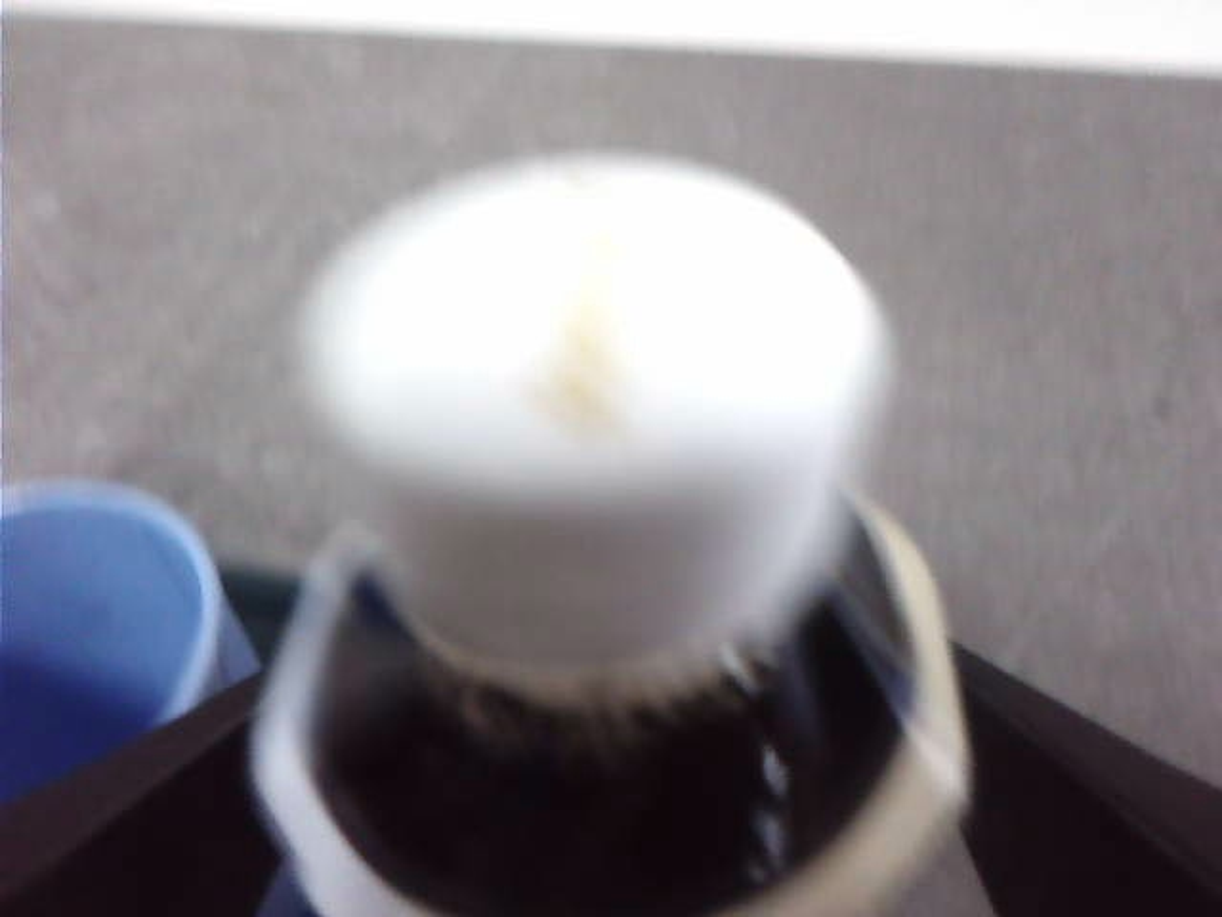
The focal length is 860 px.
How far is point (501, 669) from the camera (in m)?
0.075
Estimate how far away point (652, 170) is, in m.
0.438
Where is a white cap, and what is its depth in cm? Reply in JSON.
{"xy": [600, 371], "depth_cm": 18.4}
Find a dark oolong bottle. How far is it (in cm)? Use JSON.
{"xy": [613, 667], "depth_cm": 7.7}
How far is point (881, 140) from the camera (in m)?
0.449
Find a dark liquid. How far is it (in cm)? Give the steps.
Location: (520, 816)
Opposite edges: (320, 746), (887, 762)
Size in the image = √((887 − 320)² + (762 − 746)²) = 567 px
Real size ≈ 4.4 cm
Distance = focal length × real size ÷ size in the image = 860 × 4.4 ÷ 567 = 6.7 cm
